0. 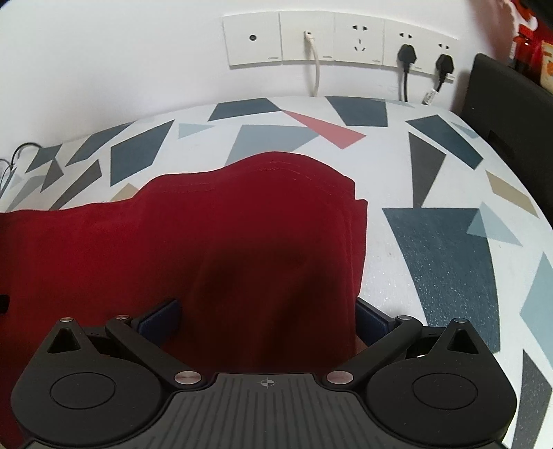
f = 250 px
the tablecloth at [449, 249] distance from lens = 17 centimetres
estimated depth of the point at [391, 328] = 9 centimetres
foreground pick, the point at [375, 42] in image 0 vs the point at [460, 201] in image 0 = the point at [460, 201] in image 0
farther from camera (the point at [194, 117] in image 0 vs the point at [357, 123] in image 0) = the point at [194, 117] in image 0
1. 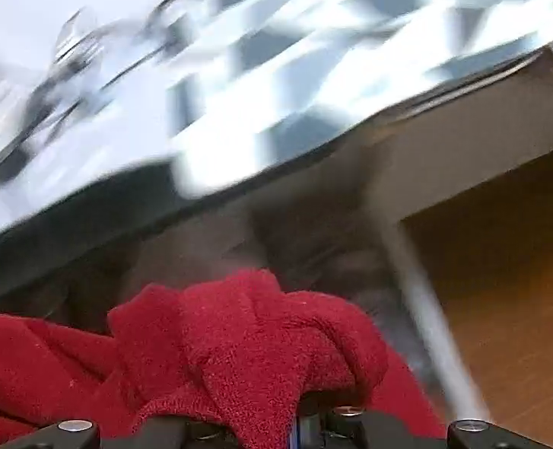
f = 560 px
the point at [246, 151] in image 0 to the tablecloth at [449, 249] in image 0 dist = 23 centimetres
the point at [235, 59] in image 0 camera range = 34 centimetres
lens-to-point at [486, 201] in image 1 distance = 134 centimetres
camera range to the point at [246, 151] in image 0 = 28 centimetres
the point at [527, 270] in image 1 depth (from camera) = 116 centimetres
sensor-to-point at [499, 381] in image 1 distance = 101 centimetres
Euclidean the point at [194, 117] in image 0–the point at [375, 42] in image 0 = 33 centimetres
